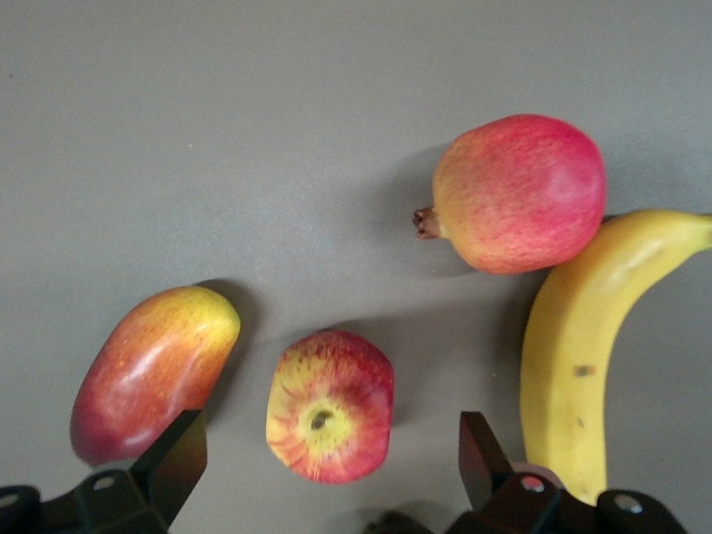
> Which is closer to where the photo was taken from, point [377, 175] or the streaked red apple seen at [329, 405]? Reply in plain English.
The streaked red apple seen at [329, 405].
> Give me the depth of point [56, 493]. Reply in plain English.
Point [56, 493] sits about 293 millimetres away.
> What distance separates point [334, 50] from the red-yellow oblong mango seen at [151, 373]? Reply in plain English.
Approximately 201 millimetres.
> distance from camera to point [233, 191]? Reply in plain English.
Maybe 258 millimetres.
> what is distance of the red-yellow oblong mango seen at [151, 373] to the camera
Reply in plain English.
About 219 millimetres from the camera.
